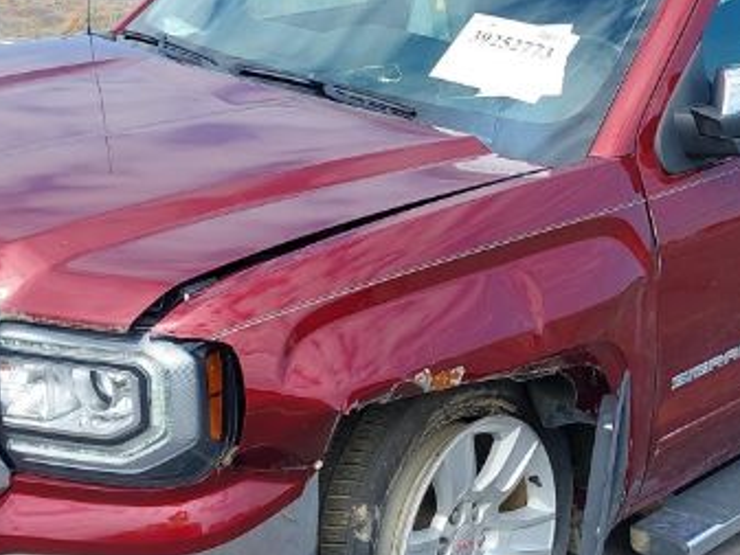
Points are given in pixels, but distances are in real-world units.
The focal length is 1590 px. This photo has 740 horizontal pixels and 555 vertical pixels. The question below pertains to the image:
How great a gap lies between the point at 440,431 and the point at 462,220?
431 millimetres

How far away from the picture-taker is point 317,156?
3.33m

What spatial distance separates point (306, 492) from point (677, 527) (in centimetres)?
124

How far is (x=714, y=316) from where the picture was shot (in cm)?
376

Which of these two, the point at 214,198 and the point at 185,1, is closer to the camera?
the point at 214,198

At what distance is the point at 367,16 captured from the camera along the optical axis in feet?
13.6

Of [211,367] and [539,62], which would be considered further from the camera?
[539,62]

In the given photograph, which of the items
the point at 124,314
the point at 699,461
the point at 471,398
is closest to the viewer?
the point at 124,314

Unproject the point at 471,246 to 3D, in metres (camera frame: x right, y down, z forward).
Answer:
(0.20, -0.06, 3.14)

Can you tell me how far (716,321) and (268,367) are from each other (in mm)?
1394

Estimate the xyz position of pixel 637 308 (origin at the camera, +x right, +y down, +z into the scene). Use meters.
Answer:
(0.59, 0.07, 3.48)

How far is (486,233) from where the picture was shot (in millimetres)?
3179

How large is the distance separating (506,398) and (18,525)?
3.51ft

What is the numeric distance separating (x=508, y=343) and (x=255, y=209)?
57 centimetres

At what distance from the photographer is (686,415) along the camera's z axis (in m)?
3.78

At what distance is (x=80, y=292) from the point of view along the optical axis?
2.77 m

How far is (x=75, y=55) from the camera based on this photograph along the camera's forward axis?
4.36 metres

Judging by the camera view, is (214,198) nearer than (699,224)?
Yes

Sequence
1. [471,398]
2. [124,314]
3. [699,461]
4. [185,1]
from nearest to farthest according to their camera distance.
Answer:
[124,314] < [471,398] < [699,461] < [185,1]

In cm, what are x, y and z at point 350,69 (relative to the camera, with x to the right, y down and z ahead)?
(-5, -52, 398)

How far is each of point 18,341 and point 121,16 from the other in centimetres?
236

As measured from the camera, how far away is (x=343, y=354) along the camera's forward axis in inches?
115

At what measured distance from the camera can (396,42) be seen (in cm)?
402
